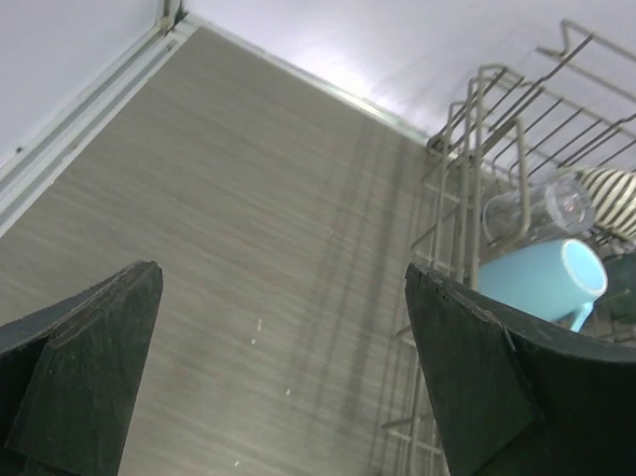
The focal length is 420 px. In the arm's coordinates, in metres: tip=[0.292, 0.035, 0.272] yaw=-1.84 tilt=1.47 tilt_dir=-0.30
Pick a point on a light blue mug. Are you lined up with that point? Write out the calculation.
Light blue mug: at (544, 280)
Going straight down, the gripper lands at: (183, 404)
Gap right in the picture ≈ 0.304 m
Gap up in the picture ≈ 0.102 m
Picture right, in the arm's axes = (cos(yaw), sin(yaw)) = (cos(-1.84), sin(-1.84)) = (-0.266, -0.964)
Picture up, in the arm's axes = (-sin(yaw), cos(yaw)) = (0.964, -0.266)
Move = gap right * picture right + gap up * picture up = 0.304 * (-0.266, -0.964) + 0.102 * (0.964, -0.266) = (0.017, -0.320) m
New position = tip + move = (0.292, 0.035) + (0.017, -0.320) = (0.309, -0.285) m
Distance to move = sqrt(0.017^2 + (-0.320)^2) = 0.320 m
Lined up (within 0.02 m)? 0.320 >= 0.02, so no
